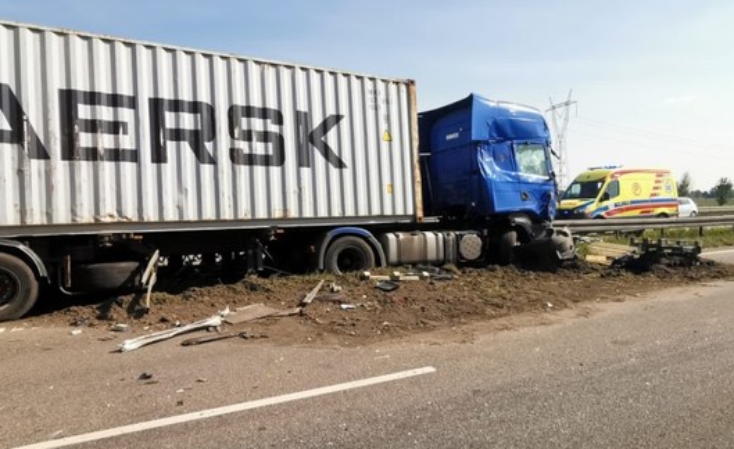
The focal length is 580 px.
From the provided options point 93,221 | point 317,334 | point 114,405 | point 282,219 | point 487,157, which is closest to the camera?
point 114,405

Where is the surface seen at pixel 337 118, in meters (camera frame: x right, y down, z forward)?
(-0.47, -1.73, 9.52)

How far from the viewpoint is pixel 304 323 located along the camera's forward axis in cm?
676

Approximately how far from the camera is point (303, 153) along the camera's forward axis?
9.15m

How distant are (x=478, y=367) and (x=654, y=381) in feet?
4.59

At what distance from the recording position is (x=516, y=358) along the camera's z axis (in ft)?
17.5

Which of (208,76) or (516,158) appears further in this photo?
(516,158)

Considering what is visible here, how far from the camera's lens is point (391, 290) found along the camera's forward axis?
8.24 meters

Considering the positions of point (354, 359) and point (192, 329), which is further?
point (192, 329)

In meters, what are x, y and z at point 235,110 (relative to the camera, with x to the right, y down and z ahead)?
(-1.92, -1.68, 8.58)

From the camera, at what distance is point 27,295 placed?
7.26 metres

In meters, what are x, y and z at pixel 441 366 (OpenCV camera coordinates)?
(0.66, 1.25, 5.10)

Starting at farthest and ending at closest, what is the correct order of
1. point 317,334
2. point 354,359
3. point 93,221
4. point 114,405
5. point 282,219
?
point 282,219, point 93,221, point 317,334, point 354,359, point 114,405

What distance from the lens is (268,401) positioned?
4.29 m

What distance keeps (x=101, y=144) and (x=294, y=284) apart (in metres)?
3.17

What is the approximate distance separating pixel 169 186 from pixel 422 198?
5.13 meters

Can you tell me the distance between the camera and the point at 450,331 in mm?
6472

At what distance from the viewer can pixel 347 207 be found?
9.60 metres

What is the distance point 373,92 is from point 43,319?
5929 millimetres

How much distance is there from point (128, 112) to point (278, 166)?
7.19 ft

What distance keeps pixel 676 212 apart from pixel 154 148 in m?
21.7

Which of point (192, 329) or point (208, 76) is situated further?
point (208, 76)

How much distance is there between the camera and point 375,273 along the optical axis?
9432mm
